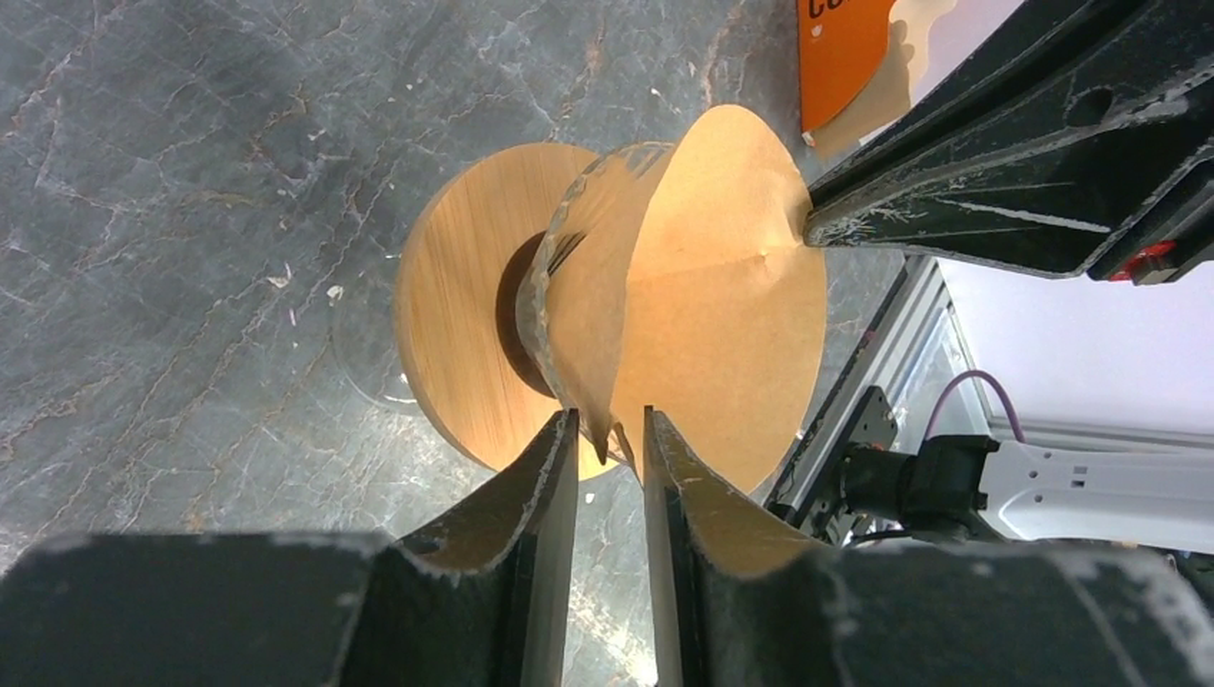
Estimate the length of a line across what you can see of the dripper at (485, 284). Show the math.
Real size: about 9.8 cm
Edges: (459, 451), (506, 150)
Size in the image = sqrt((506 - 459)^2 + (451 - 150)^2) = 305 px
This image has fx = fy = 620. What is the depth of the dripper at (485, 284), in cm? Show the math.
Depth = focal length * real size / size in the image = 620 * 9.8 / 305 = 19.9 cm
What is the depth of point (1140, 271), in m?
0.17
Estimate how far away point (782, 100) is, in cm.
54.3
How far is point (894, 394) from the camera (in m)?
0.67
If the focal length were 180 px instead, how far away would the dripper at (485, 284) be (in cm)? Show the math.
Depth = focal length * real size / size in the image = 180 * 9.8 / 305 = 5.8 cm
